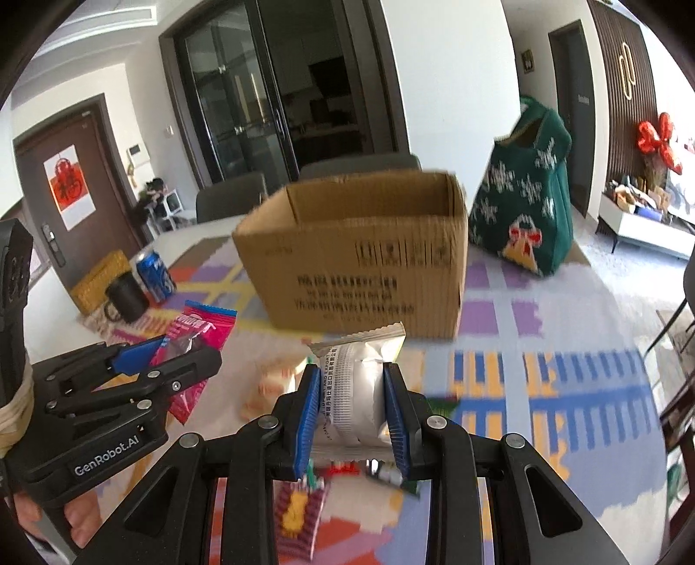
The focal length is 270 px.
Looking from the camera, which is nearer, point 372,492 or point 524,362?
point 372,492

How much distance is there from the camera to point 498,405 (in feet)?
0.699

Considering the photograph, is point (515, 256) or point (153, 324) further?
point (153, 324)

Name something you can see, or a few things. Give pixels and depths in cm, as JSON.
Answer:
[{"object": "silver packet", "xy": [354, 391], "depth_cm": 10.6}]

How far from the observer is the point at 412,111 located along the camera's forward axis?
3.435ft

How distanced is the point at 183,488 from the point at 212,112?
214.0 cm

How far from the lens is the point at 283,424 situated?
3.10 inches

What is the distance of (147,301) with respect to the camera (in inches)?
19.38

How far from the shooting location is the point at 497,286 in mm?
334

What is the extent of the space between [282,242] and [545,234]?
0.330 m

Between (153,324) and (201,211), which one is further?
(201,211)

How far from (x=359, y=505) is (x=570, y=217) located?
452mm

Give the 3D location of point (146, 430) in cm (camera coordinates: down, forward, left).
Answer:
(4.9, 6.9, 7.7)

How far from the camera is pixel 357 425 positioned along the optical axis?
10.1 centimetres

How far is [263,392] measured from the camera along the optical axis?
239 mm

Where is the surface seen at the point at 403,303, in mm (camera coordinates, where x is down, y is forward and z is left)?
(4, 256, -50)

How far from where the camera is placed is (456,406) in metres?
0.196

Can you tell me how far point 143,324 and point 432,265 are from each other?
1.833ft
